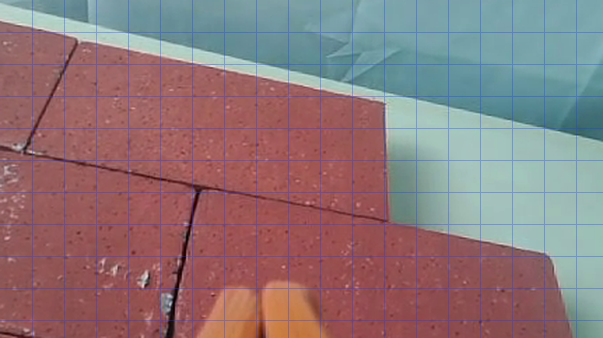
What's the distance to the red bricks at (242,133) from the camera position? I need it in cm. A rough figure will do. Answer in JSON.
{"result_cm": 48}

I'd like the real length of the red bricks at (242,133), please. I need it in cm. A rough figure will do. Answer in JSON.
{"result_cm": 23}

